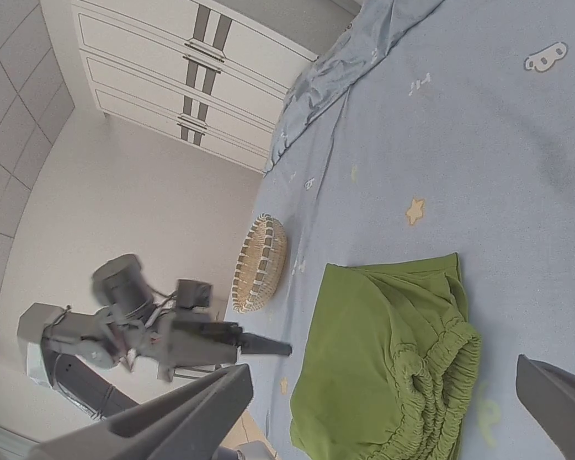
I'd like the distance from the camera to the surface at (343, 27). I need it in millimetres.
It's about 1390 millimetres away.
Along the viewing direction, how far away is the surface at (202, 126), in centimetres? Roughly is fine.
That's 228 centimetres.
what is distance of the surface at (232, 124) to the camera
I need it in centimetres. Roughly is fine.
It's about 215 centimetres away.
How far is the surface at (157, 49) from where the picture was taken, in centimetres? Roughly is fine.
It's roughly 156 centimetres from the lens.
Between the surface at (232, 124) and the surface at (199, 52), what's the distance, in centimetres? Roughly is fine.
68 centimetres or so.
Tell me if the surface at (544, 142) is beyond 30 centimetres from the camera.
Nope
